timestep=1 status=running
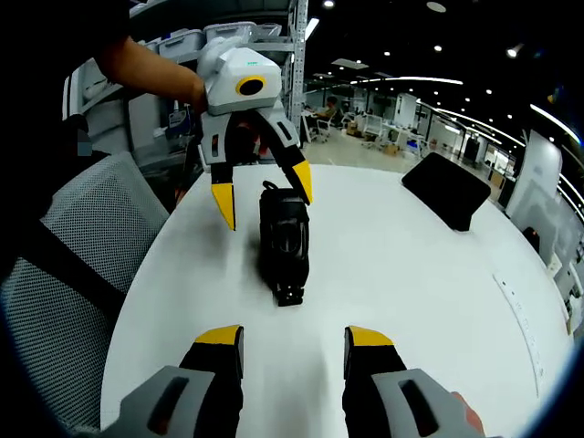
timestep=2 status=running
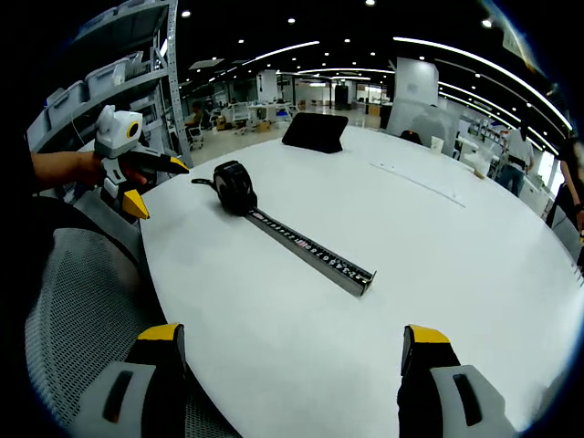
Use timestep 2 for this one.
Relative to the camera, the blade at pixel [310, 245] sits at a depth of 0.252 meters.
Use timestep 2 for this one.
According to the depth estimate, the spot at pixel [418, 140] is 0.887 meters from the camera.
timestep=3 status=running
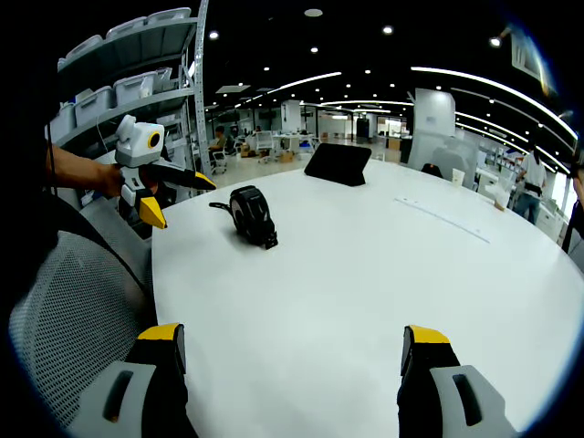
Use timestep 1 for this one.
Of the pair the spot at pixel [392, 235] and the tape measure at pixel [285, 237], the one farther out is the spot at pixel [392, 235].
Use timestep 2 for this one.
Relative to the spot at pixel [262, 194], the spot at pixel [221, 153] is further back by 2.434 meters.
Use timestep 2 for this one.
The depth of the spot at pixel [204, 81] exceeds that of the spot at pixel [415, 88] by 1.019 meters.
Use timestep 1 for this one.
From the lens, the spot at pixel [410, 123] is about 4.137 meters away.
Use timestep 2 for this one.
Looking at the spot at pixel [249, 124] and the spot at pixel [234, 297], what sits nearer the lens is the spot at pixel [234, 297].
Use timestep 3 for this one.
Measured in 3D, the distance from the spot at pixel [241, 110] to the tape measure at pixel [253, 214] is 6.071 meters.
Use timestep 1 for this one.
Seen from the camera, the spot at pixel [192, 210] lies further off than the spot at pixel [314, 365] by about 0.180 meters.
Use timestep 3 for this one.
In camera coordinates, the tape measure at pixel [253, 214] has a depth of 0.295 meters.
